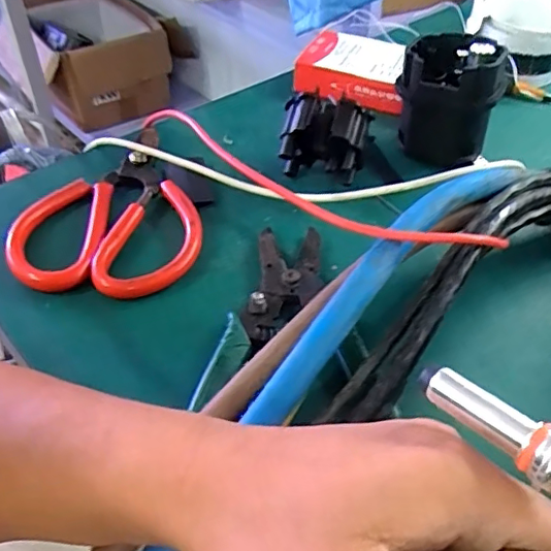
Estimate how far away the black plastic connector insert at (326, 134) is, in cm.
39.9
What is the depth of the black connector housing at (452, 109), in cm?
42.9
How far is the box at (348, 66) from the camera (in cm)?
50.5
